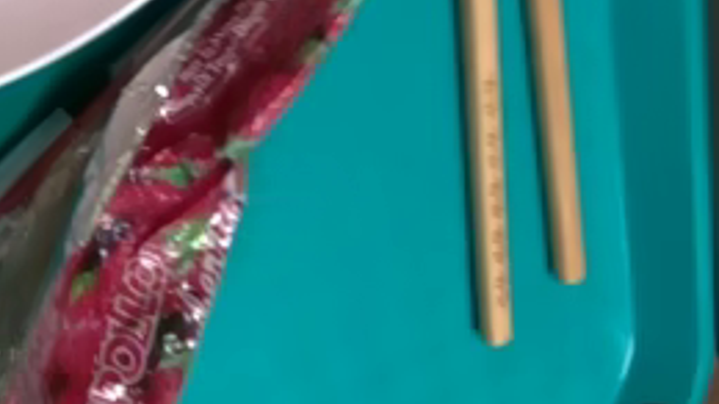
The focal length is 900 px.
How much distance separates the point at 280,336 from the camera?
204 millimetres

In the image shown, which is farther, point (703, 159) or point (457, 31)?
point (703, 159)

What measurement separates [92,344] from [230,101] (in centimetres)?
4.9

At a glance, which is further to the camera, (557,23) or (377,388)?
(377,388)

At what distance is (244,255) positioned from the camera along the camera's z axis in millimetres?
191

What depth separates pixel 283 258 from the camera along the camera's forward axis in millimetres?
197

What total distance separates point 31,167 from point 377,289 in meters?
0.094

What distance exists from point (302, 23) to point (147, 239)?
0.047 metres

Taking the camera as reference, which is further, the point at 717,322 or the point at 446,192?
the point at 717,322

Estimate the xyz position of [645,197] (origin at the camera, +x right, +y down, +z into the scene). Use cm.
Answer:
(7.4, -0.2, 24.6)

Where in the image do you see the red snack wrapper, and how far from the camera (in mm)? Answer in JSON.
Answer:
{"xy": [139, 286], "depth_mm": 155}

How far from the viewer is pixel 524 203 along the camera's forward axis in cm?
23.0

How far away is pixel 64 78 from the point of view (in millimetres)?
154

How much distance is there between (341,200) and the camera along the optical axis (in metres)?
0.199

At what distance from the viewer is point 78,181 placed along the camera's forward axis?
131 millimetres

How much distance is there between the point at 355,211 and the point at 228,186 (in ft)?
0.176

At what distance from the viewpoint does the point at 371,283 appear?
0.213 m

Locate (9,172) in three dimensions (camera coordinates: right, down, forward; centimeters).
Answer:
(-5.9, -0.5, 14.7)
